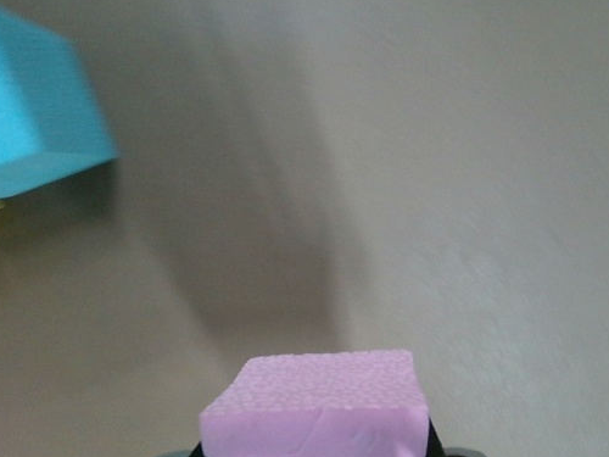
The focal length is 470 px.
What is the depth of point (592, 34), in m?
0.23
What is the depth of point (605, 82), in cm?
23.0
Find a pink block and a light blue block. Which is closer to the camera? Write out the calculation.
Pink block: at (314, 438), depth ~ 11.5 cm
Light blue block: at (35, 131), depth ~ 18.1 cm
Comparison: 11.5 < 18.1
Closer: pink block
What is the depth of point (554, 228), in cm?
24.1
